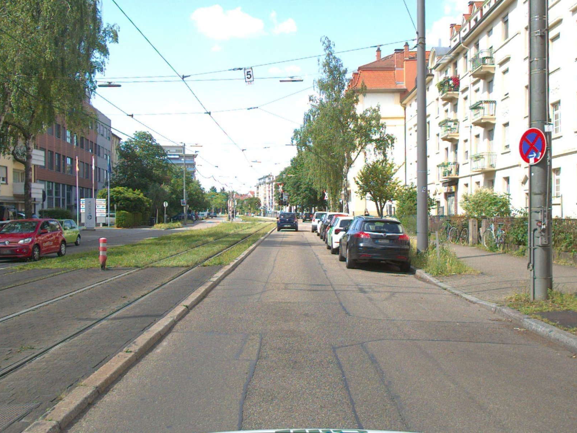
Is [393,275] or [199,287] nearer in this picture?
[199,287]

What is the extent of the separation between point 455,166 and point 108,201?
36029 millimetres

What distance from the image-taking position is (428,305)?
10.1 metres

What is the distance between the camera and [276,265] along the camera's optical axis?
1661 cm

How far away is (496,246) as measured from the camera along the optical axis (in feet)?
67.6

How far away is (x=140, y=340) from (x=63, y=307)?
3262mm

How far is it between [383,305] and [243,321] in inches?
111

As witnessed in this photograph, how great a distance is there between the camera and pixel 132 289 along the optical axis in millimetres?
11440

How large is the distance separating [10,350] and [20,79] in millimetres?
19092

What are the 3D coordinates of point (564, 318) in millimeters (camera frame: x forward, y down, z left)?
(8297, 1381, -3935)

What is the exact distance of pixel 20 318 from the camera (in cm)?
850

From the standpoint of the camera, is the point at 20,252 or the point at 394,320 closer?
the point at 394,320

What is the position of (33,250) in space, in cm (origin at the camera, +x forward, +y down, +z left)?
(2046, 113, 894)

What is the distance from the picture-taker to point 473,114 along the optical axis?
4017cm

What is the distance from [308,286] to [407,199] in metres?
29.7

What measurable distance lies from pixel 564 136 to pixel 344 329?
24.9 m

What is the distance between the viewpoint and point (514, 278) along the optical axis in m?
13.2

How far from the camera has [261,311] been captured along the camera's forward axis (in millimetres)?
9131

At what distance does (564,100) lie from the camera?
93.7 feet

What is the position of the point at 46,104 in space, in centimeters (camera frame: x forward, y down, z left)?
(2666, -486, 1108)

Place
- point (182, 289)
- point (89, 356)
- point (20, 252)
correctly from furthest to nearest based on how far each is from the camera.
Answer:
point (20, 252) → point (182, 289) → point (89, 356)

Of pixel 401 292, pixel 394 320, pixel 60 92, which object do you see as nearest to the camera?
pixel 394 320

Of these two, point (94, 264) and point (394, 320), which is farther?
point (94, 264)
